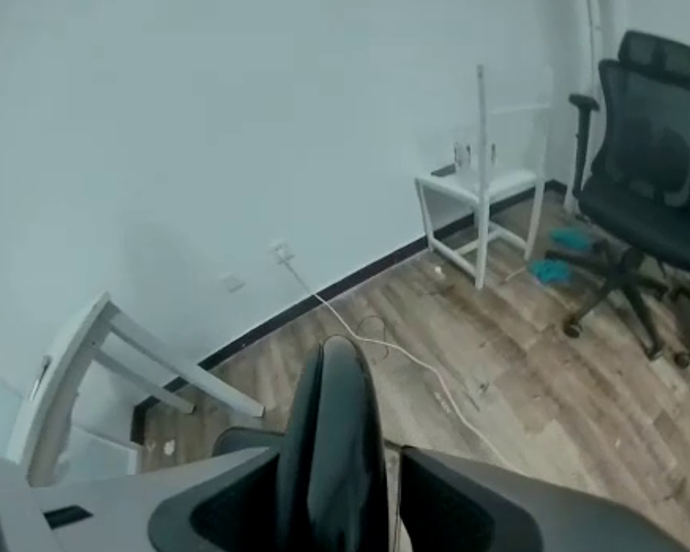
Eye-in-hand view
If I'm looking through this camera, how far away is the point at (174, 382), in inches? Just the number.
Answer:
44.3
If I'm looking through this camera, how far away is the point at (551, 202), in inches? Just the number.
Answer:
55.5
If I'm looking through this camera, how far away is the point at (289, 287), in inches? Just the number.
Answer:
43.6
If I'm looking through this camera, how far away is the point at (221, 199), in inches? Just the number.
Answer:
33.2
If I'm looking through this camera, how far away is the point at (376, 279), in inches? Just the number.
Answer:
54.6
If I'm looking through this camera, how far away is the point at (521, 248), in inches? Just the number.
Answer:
45.9
